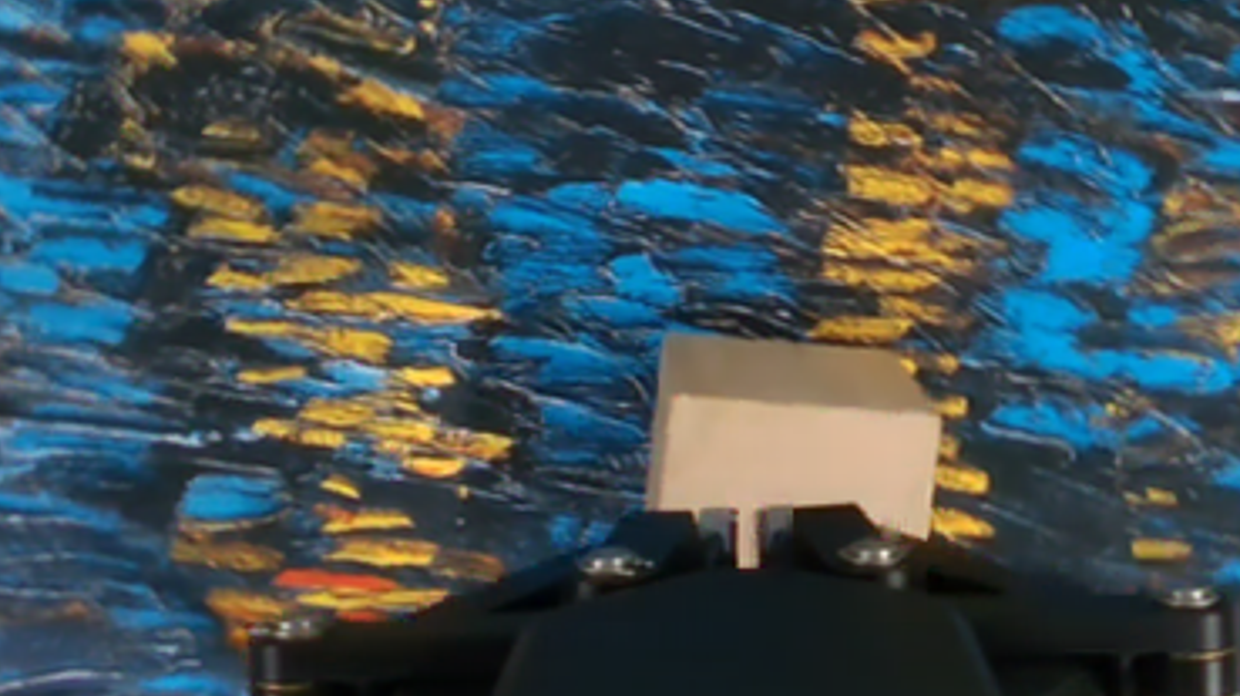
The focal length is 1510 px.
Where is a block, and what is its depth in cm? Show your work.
Location: (794, 425)
Edge pixels: (652, 445), (933, 468)
Apparent size = √((933 - 652)² + (468 - 445)²) = 282 px
Real size ≈ 6.0 cm
Depth = focal length · real size / apparent size = 1510 · 6.0 / 282 = 32.1 cm
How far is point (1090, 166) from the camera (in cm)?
37.9
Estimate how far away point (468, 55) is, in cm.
36.3
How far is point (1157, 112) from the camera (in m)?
0.379
